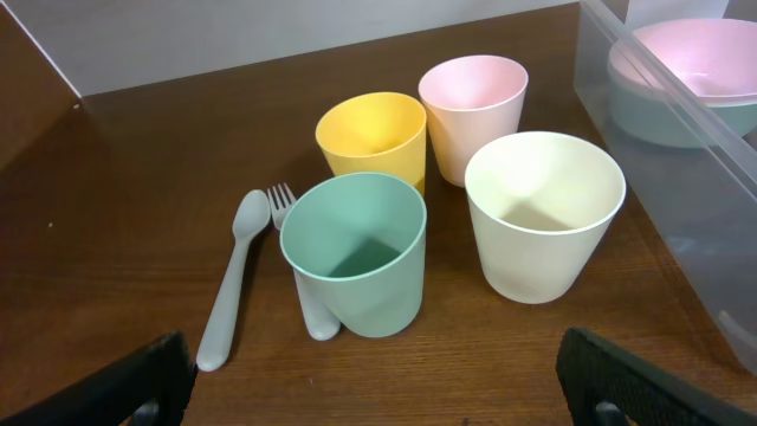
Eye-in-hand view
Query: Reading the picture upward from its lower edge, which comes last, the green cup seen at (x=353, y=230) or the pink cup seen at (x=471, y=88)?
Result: The pink cup
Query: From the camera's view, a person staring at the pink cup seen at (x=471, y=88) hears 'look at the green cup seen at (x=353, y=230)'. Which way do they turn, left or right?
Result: Left
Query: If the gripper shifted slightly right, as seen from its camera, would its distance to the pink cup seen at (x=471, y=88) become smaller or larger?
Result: Smaller
